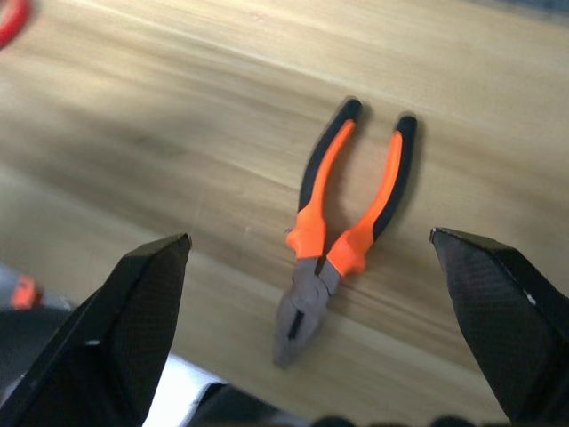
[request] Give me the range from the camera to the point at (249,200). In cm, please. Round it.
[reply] Depth: 21 centimeters.
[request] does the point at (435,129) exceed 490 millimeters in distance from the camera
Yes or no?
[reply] No
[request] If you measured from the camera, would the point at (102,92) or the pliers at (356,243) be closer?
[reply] Going with the pliers at (356,243).
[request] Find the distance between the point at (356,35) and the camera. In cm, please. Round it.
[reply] About 23 centimeters from the camera.
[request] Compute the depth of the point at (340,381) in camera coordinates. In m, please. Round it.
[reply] Somewhere near 0.17 meters.
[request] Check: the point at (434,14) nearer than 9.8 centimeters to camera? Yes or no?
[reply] No
